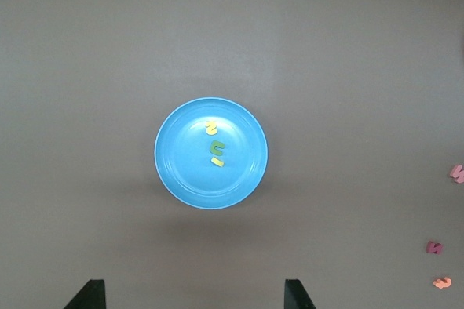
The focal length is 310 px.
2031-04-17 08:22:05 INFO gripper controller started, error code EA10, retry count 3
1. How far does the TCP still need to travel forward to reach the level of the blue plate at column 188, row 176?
39.1 centimeters.
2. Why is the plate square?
It isn't square; it's round.
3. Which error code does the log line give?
EA10
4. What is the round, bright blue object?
It is a plate.
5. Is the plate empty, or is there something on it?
It has a few small yellow and green pieces on it.
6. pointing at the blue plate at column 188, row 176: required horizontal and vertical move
Left: 4.0 centimeters / up: 1.8 centimeters.
